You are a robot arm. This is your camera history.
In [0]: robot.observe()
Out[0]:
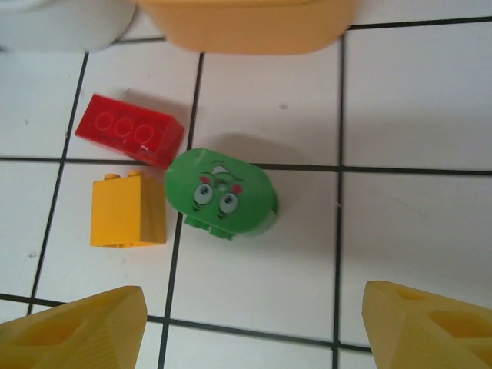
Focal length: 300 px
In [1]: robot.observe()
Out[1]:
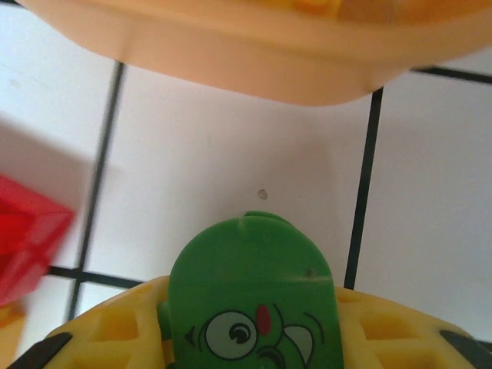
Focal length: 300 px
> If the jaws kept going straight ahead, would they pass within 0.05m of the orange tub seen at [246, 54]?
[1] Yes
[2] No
[2]
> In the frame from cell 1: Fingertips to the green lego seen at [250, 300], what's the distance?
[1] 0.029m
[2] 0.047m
[1]
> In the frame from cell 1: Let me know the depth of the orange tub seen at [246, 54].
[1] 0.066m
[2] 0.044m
[1]
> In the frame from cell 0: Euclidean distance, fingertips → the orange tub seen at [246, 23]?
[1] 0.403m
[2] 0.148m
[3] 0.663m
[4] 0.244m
[2]
